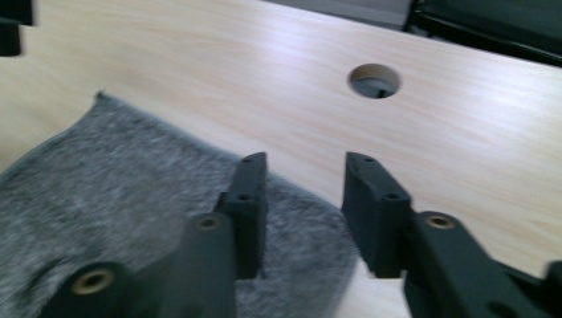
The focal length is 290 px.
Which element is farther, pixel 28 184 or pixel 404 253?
pixel 28 184

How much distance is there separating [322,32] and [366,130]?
0.147 meters

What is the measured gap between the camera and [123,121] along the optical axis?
0.279 m

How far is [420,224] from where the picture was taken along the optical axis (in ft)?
0.227

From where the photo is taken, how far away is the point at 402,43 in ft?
0.987

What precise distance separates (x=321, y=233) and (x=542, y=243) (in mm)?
138

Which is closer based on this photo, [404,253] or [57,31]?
[404,253]

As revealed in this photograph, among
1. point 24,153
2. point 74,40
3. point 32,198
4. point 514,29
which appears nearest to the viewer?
point 32,198

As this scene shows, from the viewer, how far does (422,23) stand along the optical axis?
0.773 meters

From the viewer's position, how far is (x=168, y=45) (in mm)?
343

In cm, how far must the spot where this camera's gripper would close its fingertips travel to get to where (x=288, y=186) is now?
10.8

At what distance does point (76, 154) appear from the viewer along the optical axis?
262 mm

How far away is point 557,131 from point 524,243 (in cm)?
10.4

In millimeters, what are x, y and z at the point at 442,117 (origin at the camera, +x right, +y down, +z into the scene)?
(137, -35, 243)

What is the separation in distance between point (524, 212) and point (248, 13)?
1.134 ft

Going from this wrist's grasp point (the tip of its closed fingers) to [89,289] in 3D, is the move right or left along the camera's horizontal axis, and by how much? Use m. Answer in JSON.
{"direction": "left", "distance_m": 0.045}

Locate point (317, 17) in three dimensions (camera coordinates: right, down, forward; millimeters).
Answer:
(44, -168, 342)

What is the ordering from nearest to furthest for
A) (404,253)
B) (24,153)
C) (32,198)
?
1. (404,253)
2. (32,198)
3. (24,153)

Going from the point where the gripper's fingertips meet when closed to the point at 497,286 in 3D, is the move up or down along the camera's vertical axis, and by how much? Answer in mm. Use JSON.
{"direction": "down", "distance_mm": 16}

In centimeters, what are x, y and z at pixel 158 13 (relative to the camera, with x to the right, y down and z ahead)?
(-16.5, -19.6, 38.8)

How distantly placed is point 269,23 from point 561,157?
0.999ft

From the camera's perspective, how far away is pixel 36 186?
9.59 inches

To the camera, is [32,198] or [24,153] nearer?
[32,198]

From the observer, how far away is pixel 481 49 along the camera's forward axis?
71.6 cm

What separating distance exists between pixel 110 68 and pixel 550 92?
43.8 centimetres

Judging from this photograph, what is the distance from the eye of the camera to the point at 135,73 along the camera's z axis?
0.319m

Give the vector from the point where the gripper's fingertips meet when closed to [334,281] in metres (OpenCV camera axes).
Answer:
(0.025, 0.070, 0.067)
